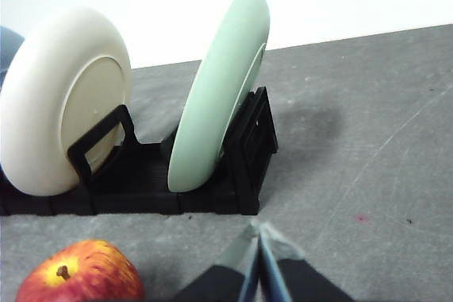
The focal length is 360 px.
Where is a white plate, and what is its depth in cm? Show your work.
Position in the image: (67, 78)
Endpoints: (9, 179), (106, 19)
Apparent span = sqrt((106 - 9)**2 + (179 - 19)**2) = 187 px
True span ~ 17.9 cm
Depth = focal length * true span / apparent span = 360 * 17.9 / 187 = 34.5 cm
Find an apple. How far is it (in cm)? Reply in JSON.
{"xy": [90, 270], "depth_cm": 21.8}
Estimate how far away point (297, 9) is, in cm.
70.5
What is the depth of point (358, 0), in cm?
67.3
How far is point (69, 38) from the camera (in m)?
0.308
